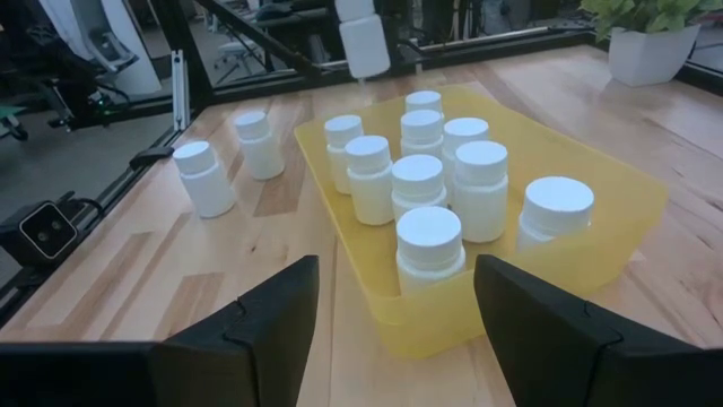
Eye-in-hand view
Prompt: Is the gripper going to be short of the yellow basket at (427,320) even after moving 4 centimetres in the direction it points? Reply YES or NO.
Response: YES

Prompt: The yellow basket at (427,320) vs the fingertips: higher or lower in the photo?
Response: The yellow basket at (427,320) is lower in the photo.

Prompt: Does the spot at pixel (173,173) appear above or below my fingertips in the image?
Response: In the image, the spot at pixel (173,173) is above the fingertips.

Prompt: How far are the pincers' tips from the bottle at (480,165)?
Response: Approximately 16.3 centimetres.

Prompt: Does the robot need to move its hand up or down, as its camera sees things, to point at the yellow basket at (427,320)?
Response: Direction: down.

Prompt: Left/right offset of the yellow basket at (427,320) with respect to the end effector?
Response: Around 2.3 centimetres to the right.

